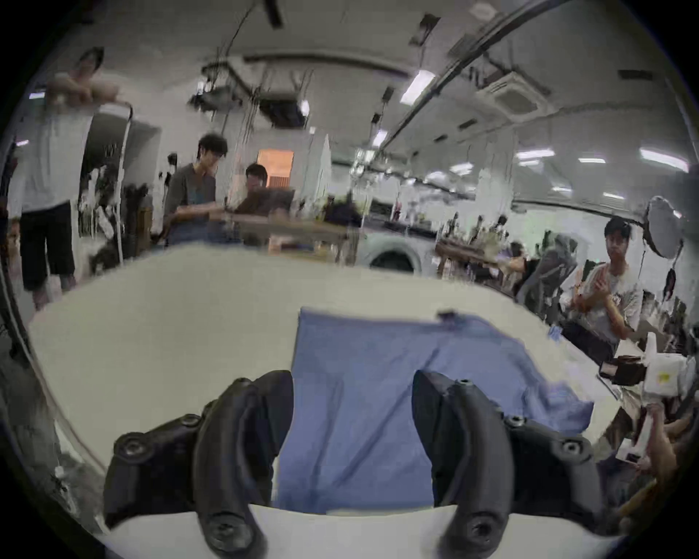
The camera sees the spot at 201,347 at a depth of 32.8 cm.
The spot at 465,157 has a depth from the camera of 609.1 cm.
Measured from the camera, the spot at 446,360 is 42.8 cm away.
